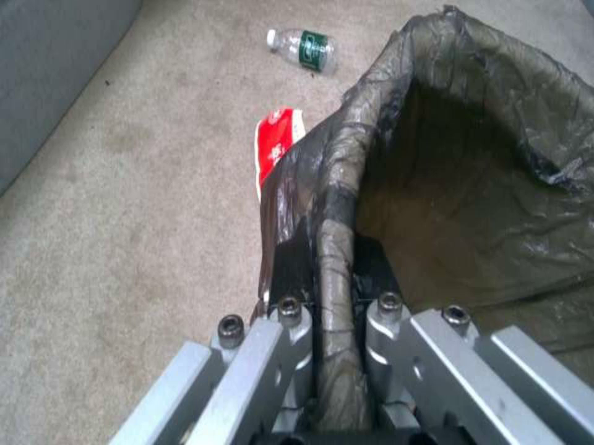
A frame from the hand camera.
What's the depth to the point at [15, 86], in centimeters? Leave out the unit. 49.8
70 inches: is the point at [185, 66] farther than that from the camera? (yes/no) no
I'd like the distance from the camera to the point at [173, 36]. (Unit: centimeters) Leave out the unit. 76.1
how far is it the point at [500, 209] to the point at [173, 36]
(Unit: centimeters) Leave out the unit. 79.5
